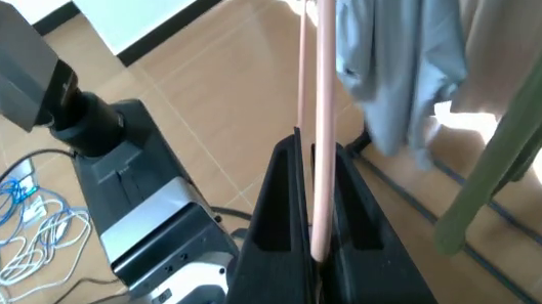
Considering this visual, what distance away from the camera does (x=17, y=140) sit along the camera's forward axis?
1.771m

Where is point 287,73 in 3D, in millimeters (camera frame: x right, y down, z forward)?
(69, -340, 1447)

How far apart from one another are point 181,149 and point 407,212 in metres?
0.922

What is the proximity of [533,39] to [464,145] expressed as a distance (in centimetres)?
39.9

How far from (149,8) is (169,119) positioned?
629mm

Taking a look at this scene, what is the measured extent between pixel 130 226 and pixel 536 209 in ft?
3.468

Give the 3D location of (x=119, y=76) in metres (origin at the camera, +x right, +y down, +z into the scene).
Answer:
(-0.800, -0.398, 1.780)

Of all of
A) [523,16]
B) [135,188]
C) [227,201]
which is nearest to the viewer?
[135,188]

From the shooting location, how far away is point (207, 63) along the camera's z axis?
162.4 centimetres

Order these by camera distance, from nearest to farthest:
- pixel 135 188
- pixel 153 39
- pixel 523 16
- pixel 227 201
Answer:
pixel 135 188 → pixel 523 16 → pixel 227 201 → pixel 153 39

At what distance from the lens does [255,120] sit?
1375 mm

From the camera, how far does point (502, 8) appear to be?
30.81 inches

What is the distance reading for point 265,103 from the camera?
4.599 ft

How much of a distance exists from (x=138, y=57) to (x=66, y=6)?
31.04 inches

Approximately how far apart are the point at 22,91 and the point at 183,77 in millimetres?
1288

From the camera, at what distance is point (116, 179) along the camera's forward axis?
49.2 centimetres

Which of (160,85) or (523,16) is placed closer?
(523,16)

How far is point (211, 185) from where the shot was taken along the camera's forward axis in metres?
1.290

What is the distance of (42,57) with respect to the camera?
15.67 inches

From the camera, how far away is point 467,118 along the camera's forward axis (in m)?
1.110

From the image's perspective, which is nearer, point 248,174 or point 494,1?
point 494,1

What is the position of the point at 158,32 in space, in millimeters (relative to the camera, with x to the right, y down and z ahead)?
(-594, -630, 1778)

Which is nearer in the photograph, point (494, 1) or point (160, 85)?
point (494, 1)
